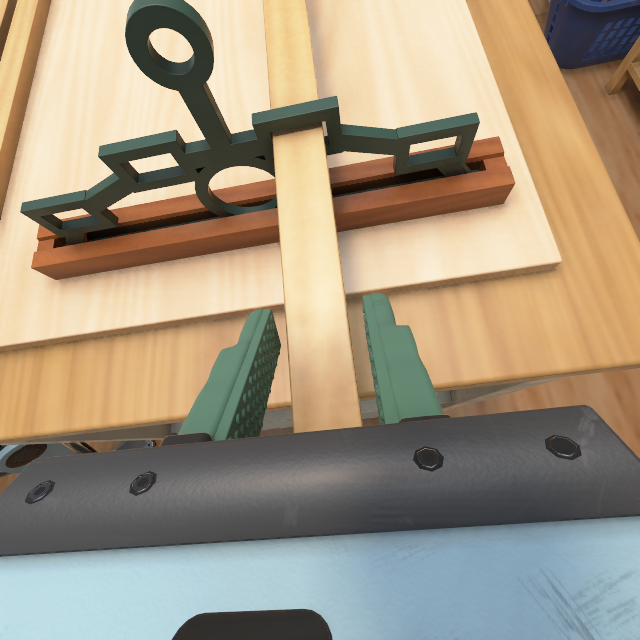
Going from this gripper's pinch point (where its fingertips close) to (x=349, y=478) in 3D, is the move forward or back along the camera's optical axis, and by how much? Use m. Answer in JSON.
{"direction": "back", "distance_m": 0.097}

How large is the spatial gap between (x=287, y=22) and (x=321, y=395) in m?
0.230

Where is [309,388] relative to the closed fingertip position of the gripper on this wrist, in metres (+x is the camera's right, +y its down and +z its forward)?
(-0.004, 0.028, -0.010)

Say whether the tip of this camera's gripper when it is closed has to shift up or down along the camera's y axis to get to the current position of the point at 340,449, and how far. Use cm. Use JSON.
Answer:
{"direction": "down", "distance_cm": 2.2}

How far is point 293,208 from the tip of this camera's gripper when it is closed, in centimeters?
6.1

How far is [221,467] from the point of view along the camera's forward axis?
6.2 centimetres

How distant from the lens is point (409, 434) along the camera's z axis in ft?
0.201

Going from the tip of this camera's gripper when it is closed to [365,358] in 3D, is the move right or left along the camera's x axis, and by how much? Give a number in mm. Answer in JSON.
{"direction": "right", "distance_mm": 31}

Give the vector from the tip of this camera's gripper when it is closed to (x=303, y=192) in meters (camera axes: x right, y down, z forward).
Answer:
(-0.008, -0.065, 0.021)

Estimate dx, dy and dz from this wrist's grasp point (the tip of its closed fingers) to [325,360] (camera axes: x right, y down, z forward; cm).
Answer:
(0.2, 1.7, -0.8)

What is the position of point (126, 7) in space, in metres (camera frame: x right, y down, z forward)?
(-0.215, -0.347, 0.381)

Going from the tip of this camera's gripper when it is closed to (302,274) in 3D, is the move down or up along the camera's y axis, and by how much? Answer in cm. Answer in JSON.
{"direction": "up", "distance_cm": 2.2}

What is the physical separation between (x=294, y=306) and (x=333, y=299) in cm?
1.8

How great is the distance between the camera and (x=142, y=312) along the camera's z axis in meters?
0.258

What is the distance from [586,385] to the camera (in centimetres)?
97.6

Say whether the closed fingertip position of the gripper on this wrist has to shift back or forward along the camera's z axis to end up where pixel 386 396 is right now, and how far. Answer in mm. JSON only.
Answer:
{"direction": "back", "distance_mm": 63}

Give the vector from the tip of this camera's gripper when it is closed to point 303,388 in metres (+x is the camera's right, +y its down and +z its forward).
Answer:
(-0.007, 0.028, -0.010)

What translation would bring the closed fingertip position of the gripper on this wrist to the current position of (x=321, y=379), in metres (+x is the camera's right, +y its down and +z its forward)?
(0.001, 0.024, -0.010)

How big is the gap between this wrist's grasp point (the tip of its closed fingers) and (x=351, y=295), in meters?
0.094

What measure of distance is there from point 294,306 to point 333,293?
0.019 metres
